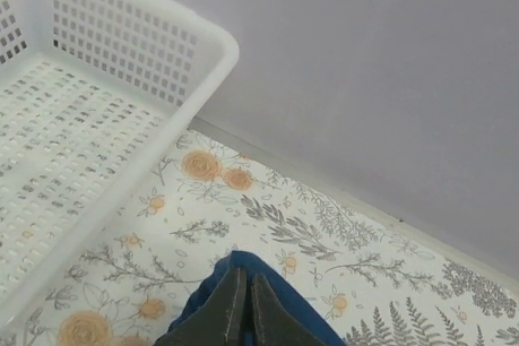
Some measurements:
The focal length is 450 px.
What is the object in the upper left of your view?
It is a white plastic basket with holes in its sides and base.
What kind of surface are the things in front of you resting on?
They are resting on a white surface with a floral and leaf pattern.
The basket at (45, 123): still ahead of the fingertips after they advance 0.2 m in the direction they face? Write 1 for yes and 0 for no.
1
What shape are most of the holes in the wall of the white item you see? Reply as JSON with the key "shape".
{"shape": "rectangular"}
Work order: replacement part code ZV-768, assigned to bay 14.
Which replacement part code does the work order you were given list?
The work order lists replacement part code ZV-768.
